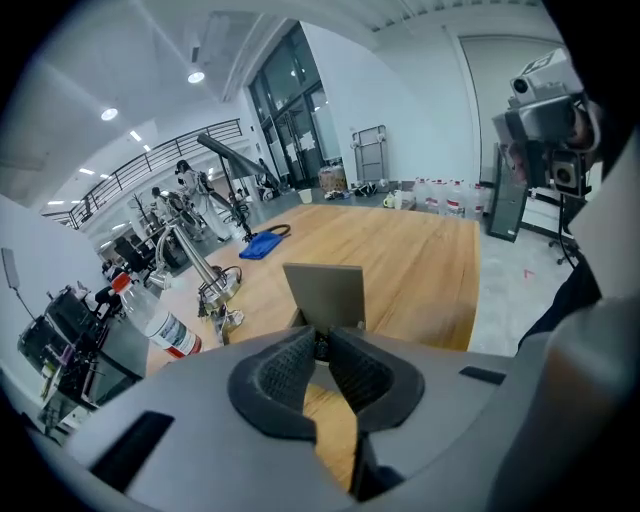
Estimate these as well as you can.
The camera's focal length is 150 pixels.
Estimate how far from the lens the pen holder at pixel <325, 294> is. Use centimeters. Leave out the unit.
14.8
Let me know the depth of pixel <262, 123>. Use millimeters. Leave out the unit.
4166
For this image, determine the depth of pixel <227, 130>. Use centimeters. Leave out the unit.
409.2
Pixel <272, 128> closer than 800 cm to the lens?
yes
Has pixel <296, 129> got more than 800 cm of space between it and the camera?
no
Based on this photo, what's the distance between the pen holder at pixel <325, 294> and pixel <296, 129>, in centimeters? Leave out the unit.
484.5
